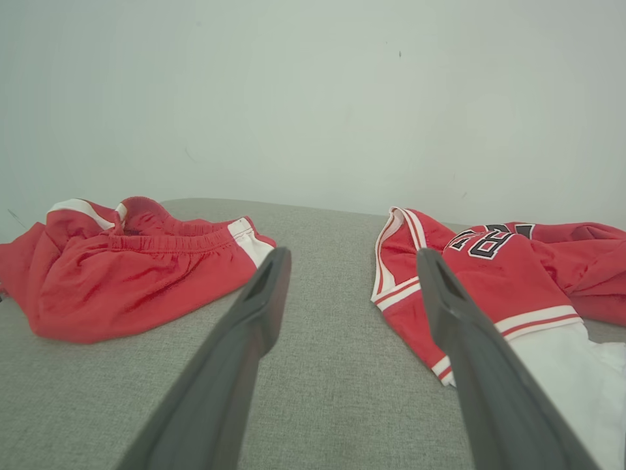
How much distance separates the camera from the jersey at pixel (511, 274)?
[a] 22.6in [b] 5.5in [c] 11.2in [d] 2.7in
[c] 11.2in

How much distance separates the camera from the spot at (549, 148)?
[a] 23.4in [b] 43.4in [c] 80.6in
[a] 23.4in

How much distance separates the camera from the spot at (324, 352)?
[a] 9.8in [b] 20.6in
[a] 9.8in

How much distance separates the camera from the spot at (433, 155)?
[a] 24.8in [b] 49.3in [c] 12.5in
[a] 24.8in

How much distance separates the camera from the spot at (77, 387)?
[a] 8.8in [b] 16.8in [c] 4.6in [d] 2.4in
[a] 8.8in

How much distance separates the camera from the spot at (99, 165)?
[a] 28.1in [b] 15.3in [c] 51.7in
[a] 28.1in

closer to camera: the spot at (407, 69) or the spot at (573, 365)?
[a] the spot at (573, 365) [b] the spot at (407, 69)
[a] the spot at (573, 365)

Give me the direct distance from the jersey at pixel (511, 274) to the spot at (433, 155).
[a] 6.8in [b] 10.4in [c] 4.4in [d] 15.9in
[d] 15.9in

